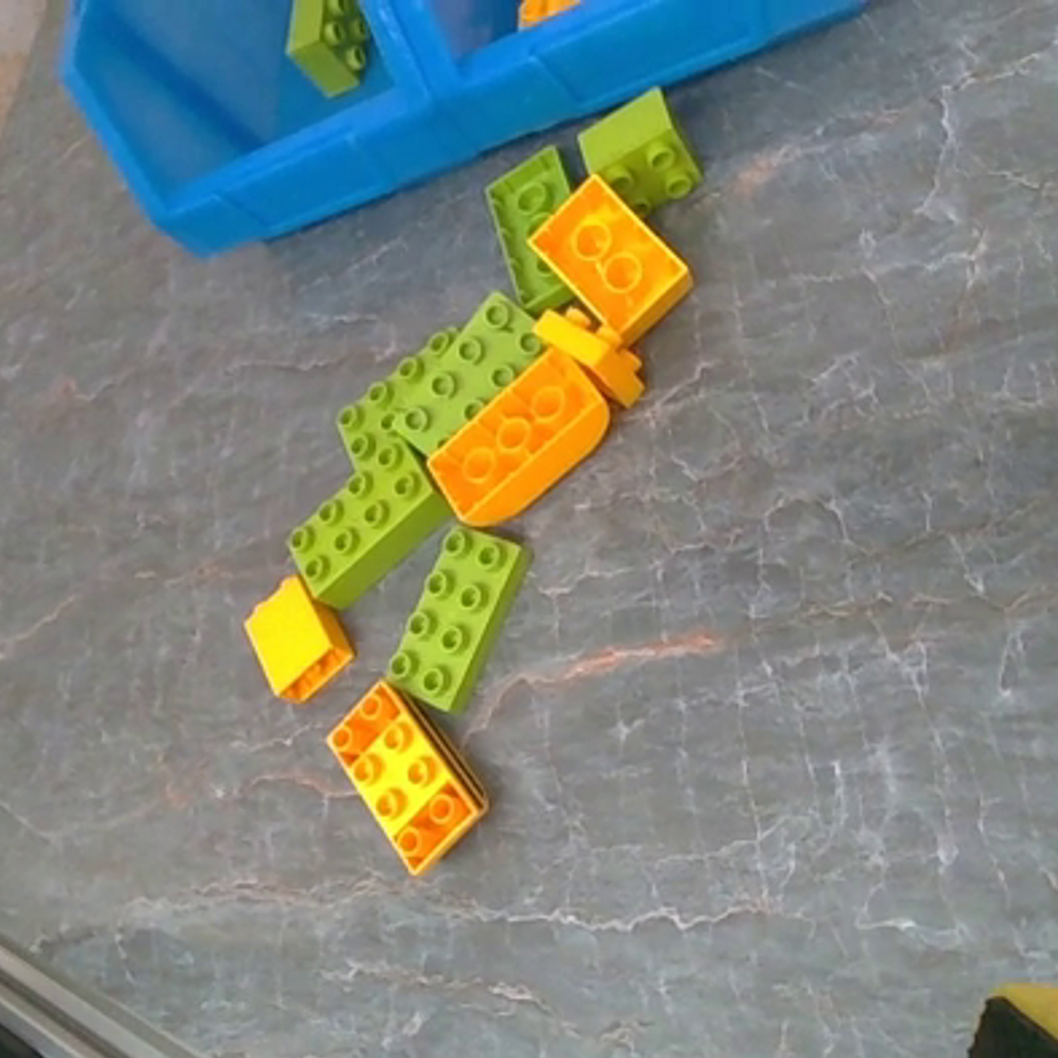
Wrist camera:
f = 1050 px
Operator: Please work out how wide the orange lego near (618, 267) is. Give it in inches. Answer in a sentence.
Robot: Edge to edge, the orange lego near (618, 267) spans 1.2 in.
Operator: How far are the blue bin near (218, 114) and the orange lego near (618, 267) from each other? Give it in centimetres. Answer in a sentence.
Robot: The distance separating the blue bin near (218, 114) and the orange lego near (618, 267) is roughly 24.6 cm.
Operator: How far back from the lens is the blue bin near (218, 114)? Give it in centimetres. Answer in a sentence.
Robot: The camera sees the blue bin near (218, 114) at a depth of 49.1 cm.
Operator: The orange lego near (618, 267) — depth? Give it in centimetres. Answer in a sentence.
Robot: The orange lego near (618, 267) lies at roughly 35.4 cm from the camera.
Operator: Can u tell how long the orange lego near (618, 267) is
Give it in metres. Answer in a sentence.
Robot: The object referred to as the orange lego near (618, 267) is roughly 0.052 m long.
